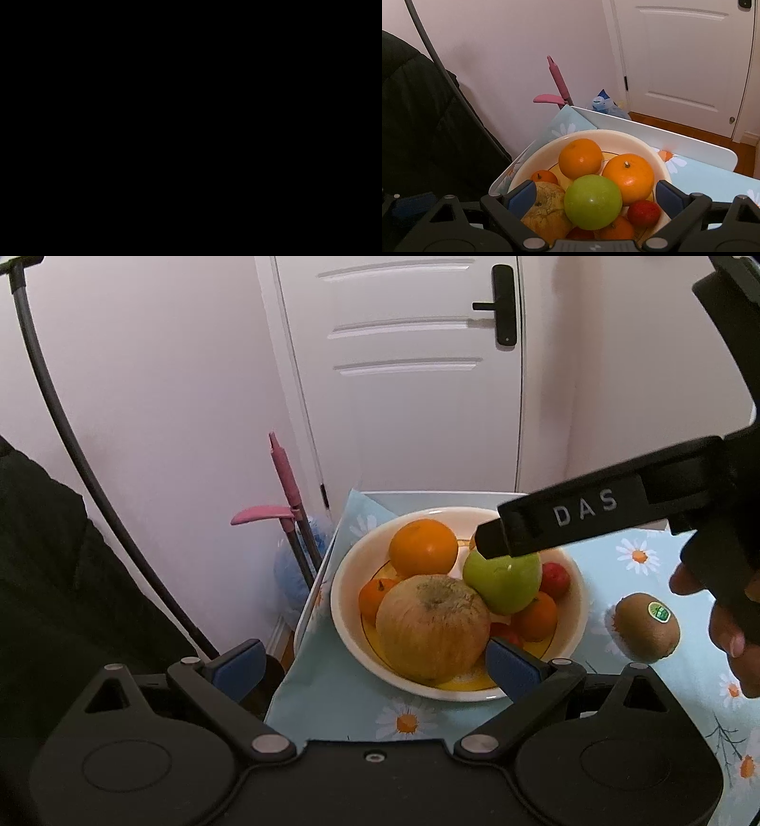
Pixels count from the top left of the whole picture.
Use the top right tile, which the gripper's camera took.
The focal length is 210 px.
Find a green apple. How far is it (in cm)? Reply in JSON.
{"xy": [593, 204], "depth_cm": 17.9}
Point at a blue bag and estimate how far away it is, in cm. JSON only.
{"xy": [606, 104], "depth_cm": 93.1}
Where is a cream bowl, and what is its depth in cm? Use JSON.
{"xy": [659, 165], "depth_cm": 24.0}
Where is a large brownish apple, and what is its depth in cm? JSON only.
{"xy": [548, 213], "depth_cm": 19.0}
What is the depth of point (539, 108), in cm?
92.7
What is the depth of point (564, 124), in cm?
33.2
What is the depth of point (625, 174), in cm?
22.0
